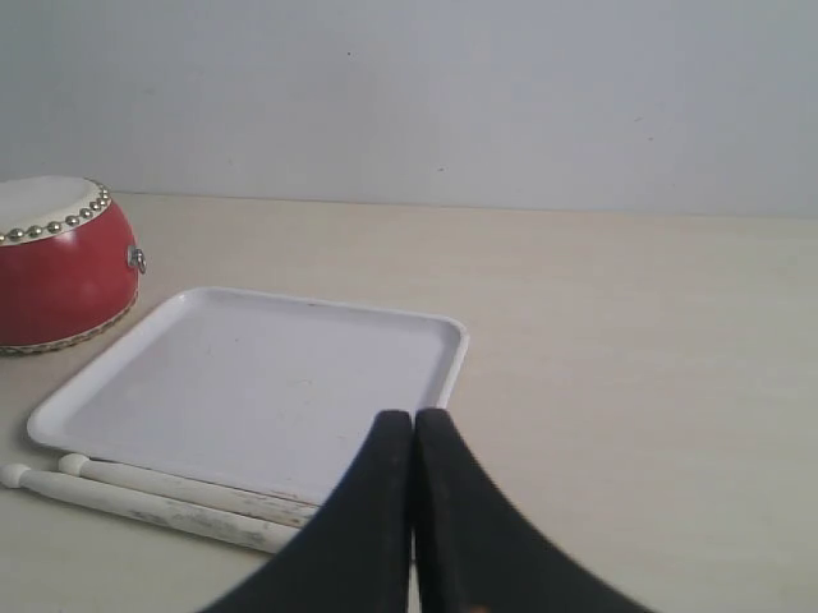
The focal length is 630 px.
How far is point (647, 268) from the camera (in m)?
0.555
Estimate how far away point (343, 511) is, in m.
0.081
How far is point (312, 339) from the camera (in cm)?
48.1
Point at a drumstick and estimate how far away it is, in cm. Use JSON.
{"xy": [285, 511], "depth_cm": 34.1}
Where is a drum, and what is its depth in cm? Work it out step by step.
Pixel: (72, 262)
Endpoints: (72, 178), (72, 344)
Size in the image = 344 - 178 = 166 px
Physical size ~ 13.1 cm
Depth = focal length * physical size / size in the image = 630 * 13.1 / 166 = 49.7 cm
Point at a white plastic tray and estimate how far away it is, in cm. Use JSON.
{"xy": [251, 390], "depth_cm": 43.1}
